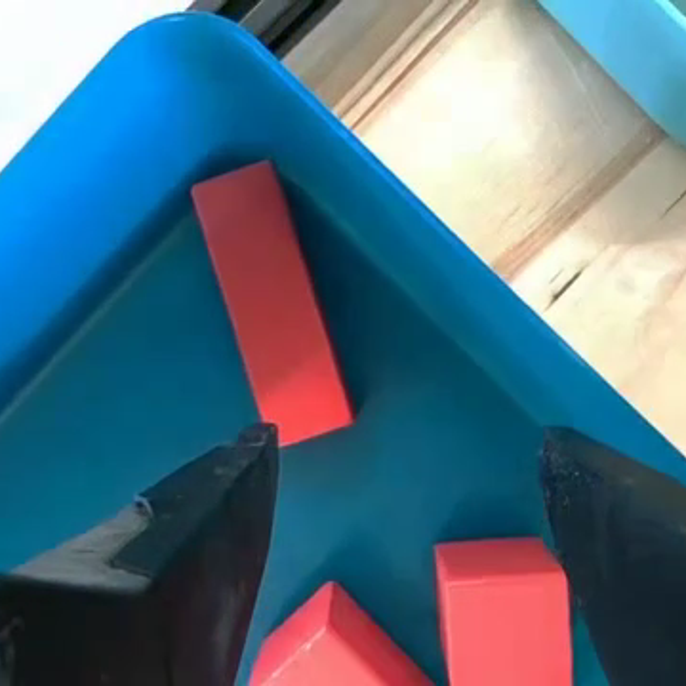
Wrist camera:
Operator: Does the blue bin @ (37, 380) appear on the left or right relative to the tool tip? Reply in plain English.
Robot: To reach the blue bin @ (37, 380), the hand has to go left.
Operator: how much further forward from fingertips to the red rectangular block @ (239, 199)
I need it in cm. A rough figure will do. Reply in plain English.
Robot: The along-axis distance from the fingertips to the red rectangular block @ (239, 199) works out to 7 cm.
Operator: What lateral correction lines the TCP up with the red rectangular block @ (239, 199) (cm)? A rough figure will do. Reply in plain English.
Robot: Seen from the wrist camera, the red rectangular block @ (239, 199) is offset from the fingertips by 4 cm to the left.
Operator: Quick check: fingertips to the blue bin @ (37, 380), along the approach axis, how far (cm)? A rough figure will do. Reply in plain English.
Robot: Projected onto the approach axis, the distance from the fingertips to the blue bin @ (37, 380) comes to 7 cm.
